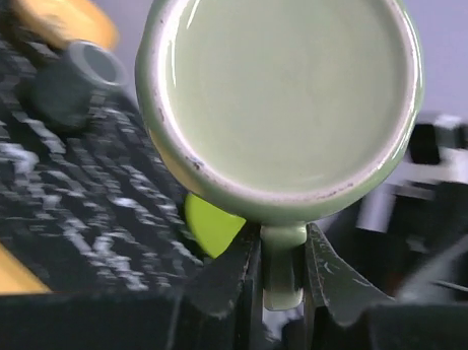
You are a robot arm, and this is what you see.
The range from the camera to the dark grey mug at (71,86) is 49.5 cm.
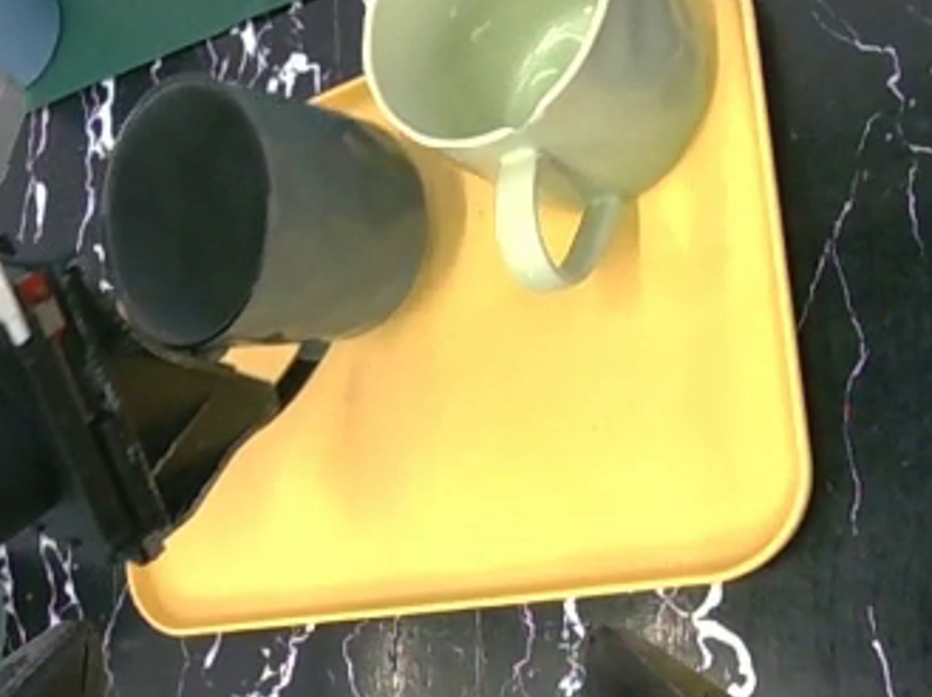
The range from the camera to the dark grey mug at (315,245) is 36.3 cm.
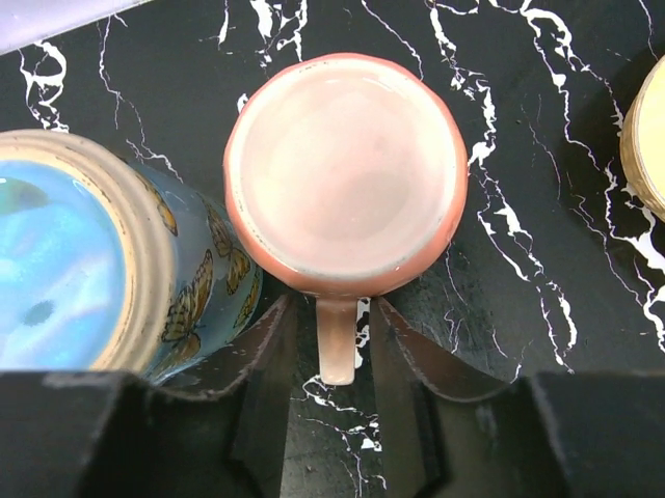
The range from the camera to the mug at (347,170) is 12.7 cm.
